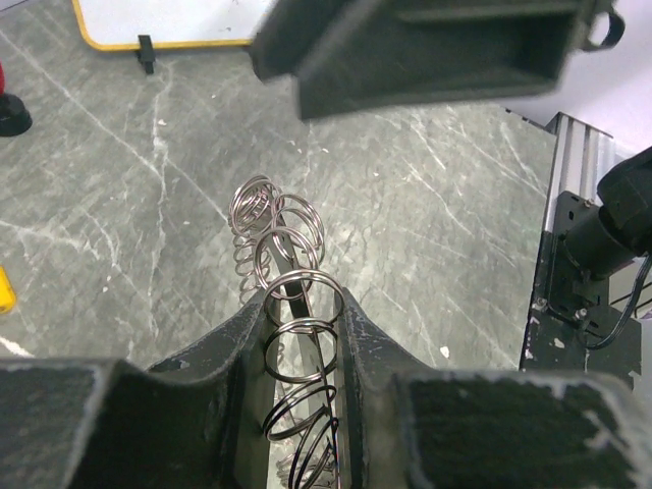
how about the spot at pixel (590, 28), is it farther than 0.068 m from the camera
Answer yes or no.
Yes.
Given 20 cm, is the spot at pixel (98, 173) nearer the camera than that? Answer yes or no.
No.
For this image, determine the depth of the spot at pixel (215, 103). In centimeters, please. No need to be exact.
48 cm.
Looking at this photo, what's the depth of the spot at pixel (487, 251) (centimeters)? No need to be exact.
45 cm.
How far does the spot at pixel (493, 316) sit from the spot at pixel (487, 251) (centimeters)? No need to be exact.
8 cm.
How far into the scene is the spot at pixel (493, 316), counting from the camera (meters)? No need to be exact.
0.40 m.
